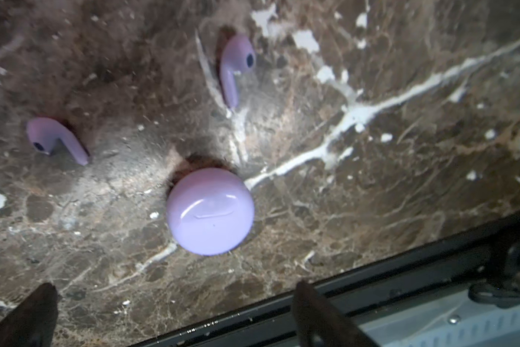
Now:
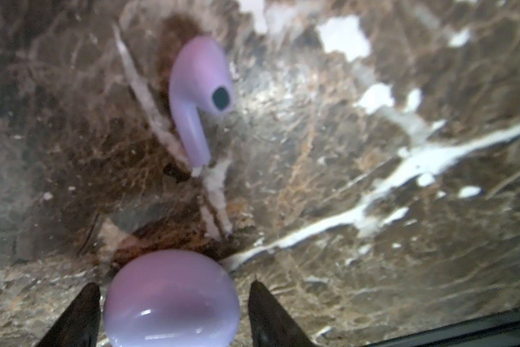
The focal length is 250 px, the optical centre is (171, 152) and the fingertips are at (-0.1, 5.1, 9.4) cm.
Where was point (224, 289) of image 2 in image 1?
[245, 195]
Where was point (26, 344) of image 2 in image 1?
[94, 260]
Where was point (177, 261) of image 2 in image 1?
[217, 171]
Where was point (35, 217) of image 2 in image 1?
[129, 143]
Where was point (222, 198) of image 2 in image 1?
[242, 135]
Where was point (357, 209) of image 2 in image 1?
[323, 147]
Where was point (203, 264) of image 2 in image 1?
[232, 175]
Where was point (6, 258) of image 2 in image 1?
[103, 174]
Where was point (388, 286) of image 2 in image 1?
[349, 213]
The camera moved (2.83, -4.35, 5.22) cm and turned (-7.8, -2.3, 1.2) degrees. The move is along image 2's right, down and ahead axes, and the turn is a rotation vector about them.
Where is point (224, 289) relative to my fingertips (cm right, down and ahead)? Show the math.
Match in image 1: (245, 195)
Lens distortion: small
Corrected for the turn = (245, 195) rotated by (7.8, 2.3, -1.2) degrees = (256, 159)
Parallax in y = 159 − 289 = -130 px
Pixels from centre = 159 − 152 = 7 px
Depth = (focal length × move down − pixels from centre × move ahead) / parallax = (250 × (-4.35) − 7 × 5.22) / (-130) = (-1087.5 − 36.54) / (-130) = -1124.04 / (-130) = 8.6 cm
Right of the camera ≈ 1.9 cm
Down from the camera ≈ 4.4 cm
Offset = (right, down, depth) − fingertips = (1.9, 4.4, 8.6) − (-0.1, 5.1, 9.4) = (2.0, -0.7, -0.8) cm
Is that point where the fingertips would close? yes
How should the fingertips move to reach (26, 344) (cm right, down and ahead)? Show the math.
Match in image 1: (94, 260)
Lens distortion: small
Corrected for the turn = (94, 260) rotated by (7.8, 2.3, -1.2) degrees = (110, 222)
Parallax in y = 222 − 344 = -122 px
Pixels from centre = 222 − 152 = 70 px
Depth = (focal length × move down − pixels from centre × move ahead) / parallax = (250 × (-4.35) − 70 × 5.22) / (-122) = (-1087.5 − 365.4) / (-122) = -1452.9 / (-122) = 11.9 cm
Right of the camera ≈ -6.8 cm
Down from the camera ≈ 8.5 cm
Offset = (right, down, depth) − fingertips = (-6.8, 8.5, 11.9) − (-0.1, 5.1, 9.4) = (-6.7, 3.4, 2.5) cm
Is that point where the fingertips would close? no
